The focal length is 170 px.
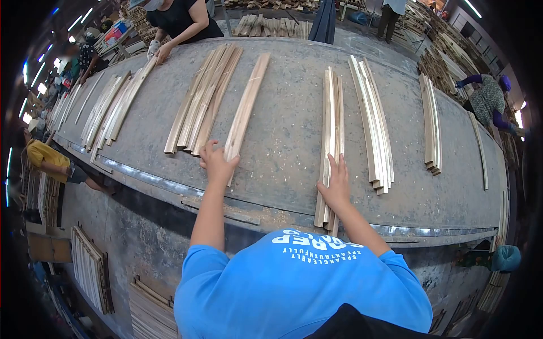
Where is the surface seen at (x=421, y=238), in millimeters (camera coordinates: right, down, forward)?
(613, 281, 460)

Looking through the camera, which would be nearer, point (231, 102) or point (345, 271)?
point (345, 271)

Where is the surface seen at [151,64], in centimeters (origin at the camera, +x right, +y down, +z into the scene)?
(-70.7, -62.0, 70.0)

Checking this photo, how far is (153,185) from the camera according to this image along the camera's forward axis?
57.1cm

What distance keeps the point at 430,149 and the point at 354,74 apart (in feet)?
1.580

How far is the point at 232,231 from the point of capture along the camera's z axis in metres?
1.318

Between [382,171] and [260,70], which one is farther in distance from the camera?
[260,70]

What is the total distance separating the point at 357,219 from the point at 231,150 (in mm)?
415

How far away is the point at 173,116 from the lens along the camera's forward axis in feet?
2.140

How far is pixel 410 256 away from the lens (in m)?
1.169

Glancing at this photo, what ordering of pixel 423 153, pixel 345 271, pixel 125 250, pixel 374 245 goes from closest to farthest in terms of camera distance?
pixel 345 271 < pixel 374 245 < pixel 423 153 < pixel 125 250

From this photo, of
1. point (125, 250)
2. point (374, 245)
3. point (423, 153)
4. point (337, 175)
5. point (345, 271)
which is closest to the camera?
point (345, 271)

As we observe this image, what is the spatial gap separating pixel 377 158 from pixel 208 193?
53.3 cm

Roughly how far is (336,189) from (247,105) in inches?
15.75

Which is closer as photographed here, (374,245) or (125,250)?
(374,245)

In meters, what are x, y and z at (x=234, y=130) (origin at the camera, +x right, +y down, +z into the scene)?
(-0.118, -0.128, 0.550)

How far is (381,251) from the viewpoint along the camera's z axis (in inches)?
12.81

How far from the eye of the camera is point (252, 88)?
1.967ft

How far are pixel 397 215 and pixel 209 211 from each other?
62.9 centimetres

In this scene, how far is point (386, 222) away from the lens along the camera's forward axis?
1.629 feet

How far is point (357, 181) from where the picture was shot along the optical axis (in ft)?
1.760

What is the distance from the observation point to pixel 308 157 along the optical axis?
56.1cm

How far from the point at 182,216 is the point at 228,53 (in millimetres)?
1278
